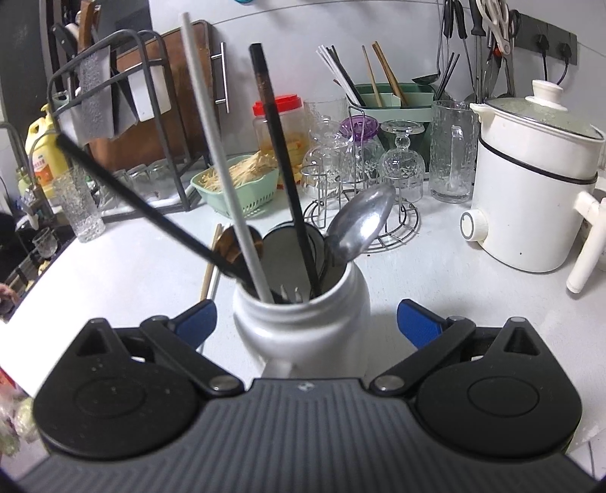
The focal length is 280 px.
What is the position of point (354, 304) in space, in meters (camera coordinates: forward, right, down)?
(0.140, 0.024, 0.035)

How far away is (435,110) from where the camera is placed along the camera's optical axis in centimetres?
35.4

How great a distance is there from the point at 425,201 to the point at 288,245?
0.351 meters

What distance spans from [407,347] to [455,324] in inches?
6.66

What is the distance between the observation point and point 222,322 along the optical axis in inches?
11.06

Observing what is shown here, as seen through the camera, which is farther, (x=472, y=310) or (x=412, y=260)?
(x=412, y=260)

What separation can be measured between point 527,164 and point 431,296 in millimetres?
173

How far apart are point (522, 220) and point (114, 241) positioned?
2.125ft

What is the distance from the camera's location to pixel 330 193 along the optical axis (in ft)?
1.392

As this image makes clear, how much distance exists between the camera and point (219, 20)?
43.1 cm

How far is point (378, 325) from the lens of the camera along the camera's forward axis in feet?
0.833

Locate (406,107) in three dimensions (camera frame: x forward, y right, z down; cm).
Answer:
(41.1, 16.5, -21.2)

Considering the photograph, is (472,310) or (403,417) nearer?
(403,417)

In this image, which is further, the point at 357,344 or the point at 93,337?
the point at 357,344

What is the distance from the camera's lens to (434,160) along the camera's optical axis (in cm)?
40.0

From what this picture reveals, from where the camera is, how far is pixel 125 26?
42.0cm

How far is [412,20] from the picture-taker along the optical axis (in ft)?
1.320

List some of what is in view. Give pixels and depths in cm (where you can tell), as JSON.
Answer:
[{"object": "black chopstick", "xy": [282, 163]}, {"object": "green utensil holder", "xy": [390, 99], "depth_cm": 45.1}, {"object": "white chopstick", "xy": [224, 167]}, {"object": "white jar", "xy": [341, 303], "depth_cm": 13.8}, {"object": "wooden spoon", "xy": [231, 243]}, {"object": "white electric pot", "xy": [530, 190], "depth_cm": 21.6}]
